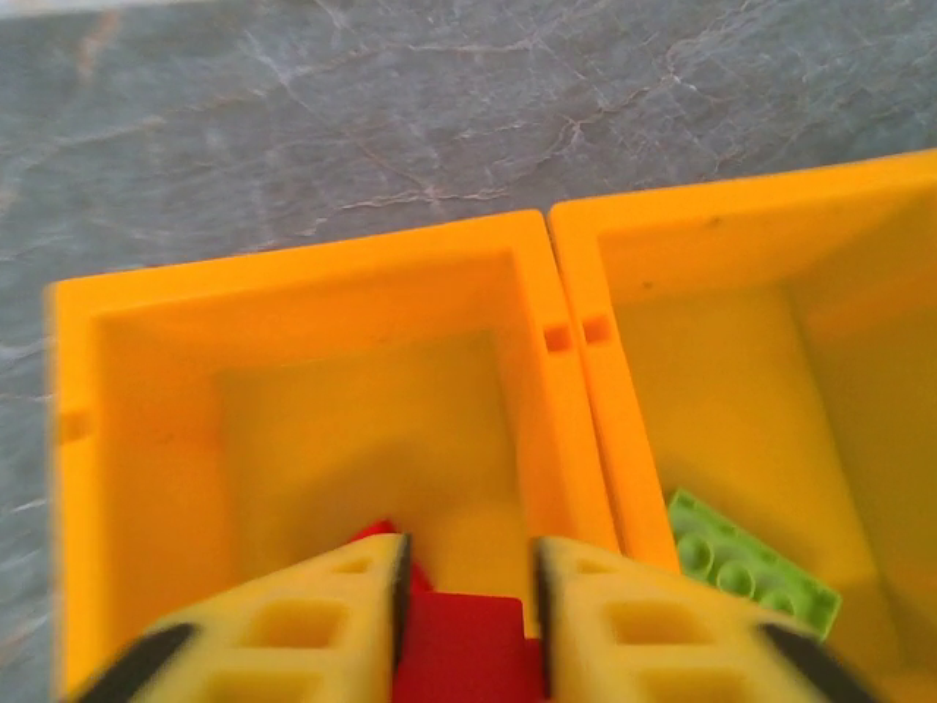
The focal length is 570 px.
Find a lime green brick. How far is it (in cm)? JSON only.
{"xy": [721, 555], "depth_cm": 19.1}
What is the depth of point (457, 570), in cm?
19.5
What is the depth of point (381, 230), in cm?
22.5
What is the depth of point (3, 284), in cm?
21.1
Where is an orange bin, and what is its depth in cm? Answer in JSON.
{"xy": [258, 406], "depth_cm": 20.2}
